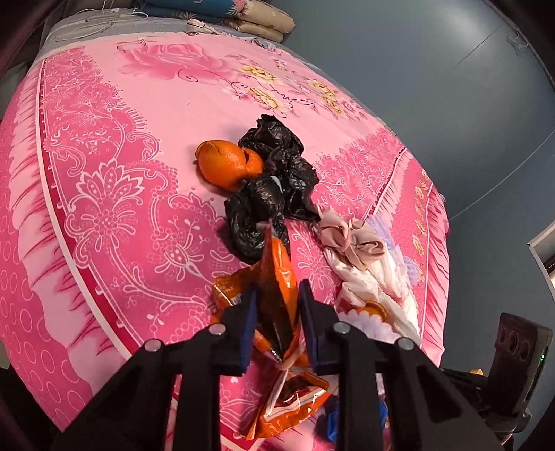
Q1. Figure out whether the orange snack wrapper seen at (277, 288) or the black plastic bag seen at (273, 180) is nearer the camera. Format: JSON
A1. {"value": "orange snack wrapper"}

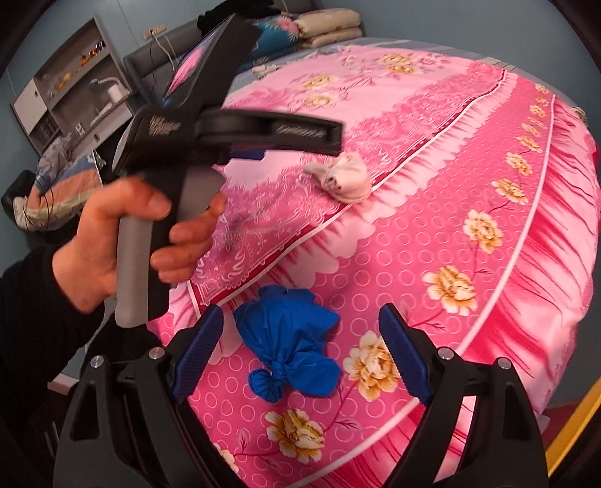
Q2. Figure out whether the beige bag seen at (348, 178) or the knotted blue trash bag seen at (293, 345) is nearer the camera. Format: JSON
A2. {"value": "knotted blue trash bag"}

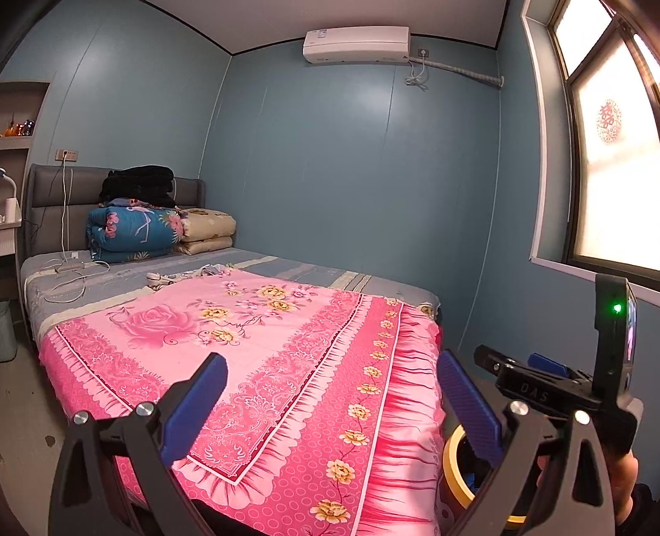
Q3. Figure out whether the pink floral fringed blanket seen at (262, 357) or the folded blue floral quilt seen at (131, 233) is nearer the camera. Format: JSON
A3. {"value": "pink floral fringed blanket"}

